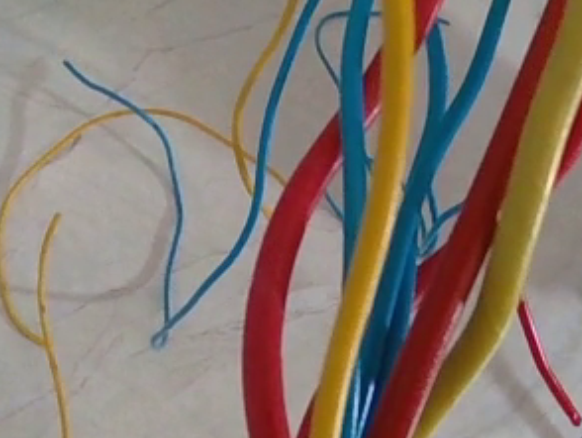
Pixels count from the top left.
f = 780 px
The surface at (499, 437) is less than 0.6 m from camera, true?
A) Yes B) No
A
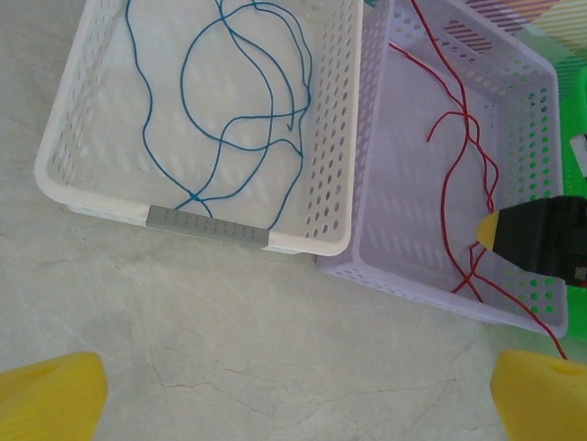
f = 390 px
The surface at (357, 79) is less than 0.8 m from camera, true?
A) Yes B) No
A
